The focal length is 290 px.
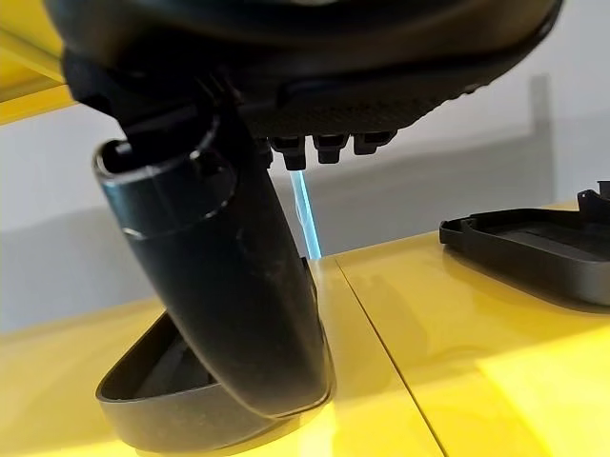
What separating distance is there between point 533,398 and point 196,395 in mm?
179

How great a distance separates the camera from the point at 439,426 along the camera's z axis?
0.501 feet

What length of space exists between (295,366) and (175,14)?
75 mm

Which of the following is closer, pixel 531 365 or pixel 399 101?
pixel 399 101

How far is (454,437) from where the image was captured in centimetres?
14.4

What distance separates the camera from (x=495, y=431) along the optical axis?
0.142 m

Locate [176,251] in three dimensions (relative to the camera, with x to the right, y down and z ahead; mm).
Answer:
(-24, 3, 55)

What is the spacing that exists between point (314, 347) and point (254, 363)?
17 millimetres

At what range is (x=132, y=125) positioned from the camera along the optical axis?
0.184ft

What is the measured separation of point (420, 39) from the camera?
0.161ft

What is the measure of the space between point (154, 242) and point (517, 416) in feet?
0.619

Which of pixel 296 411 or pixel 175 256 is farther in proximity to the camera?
pixel 296 411

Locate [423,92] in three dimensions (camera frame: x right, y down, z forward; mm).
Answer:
(24, -29, 58)

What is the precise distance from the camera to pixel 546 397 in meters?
0.152

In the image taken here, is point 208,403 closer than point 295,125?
No

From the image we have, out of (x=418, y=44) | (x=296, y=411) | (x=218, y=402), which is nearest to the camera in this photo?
(x=418, y=44)

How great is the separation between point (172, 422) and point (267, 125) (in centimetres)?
16.8

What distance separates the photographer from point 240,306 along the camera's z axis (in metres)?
0.063

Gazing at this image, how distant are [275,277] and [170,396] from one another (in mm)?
115

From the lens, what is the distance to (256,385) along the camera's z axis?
7.3 centimetres

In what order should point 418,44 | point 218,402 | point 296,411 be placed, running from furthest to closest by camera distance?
point 218,402 > point 296,411 > point 418,44

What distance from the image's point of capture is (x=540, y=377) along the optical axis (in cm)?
16.4

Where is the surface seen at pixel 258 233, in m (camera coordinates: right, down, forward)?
(-0.010, -0.001, 0.063)
